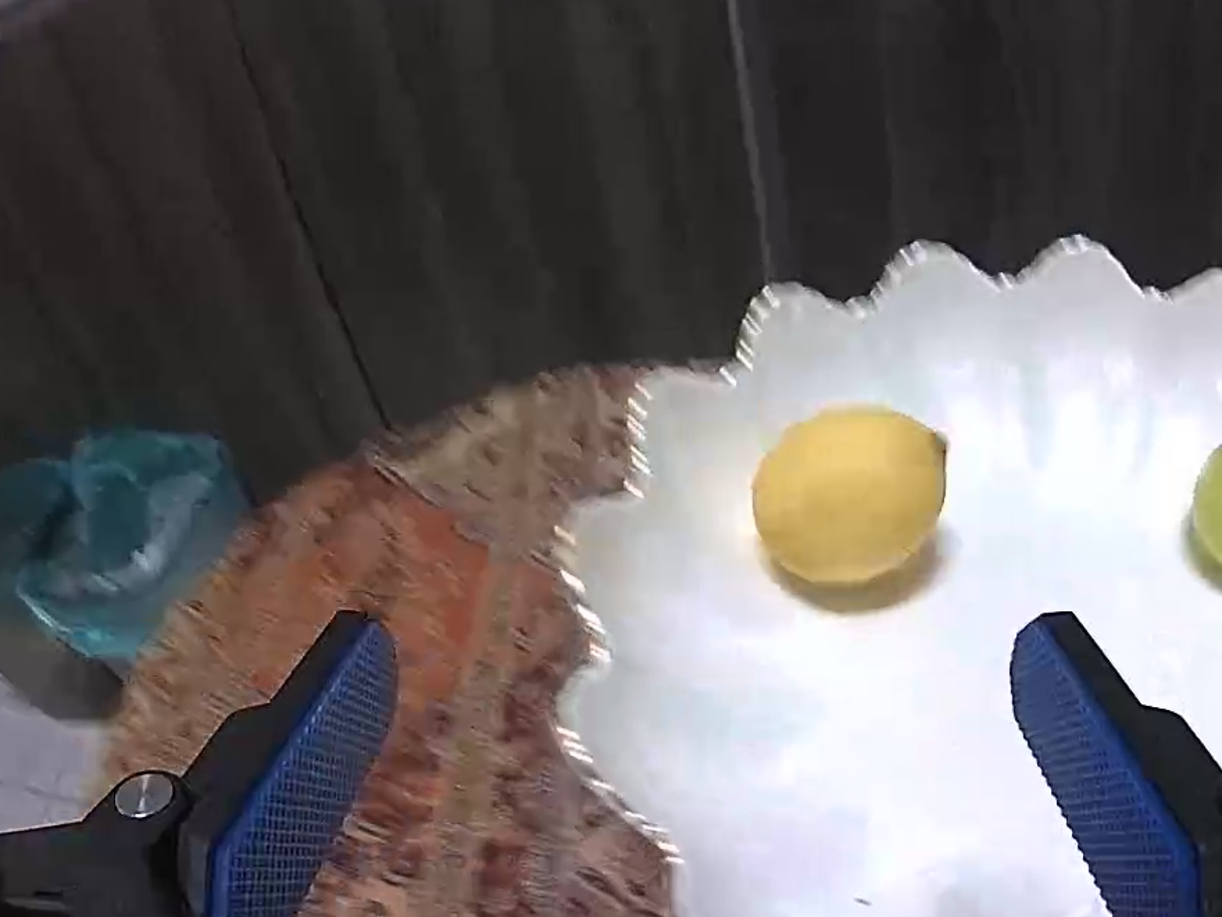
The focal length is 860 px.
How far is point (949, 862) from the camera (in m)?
0.20
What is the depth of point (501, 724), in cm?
26.0
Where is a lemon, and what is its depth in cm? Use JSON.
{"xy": [849, 488], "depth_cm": 25.1}
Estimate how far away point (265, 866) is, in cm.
6.7
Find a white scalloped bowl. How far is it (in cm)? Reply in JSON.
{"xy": [833, 777], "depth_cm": 22.4}
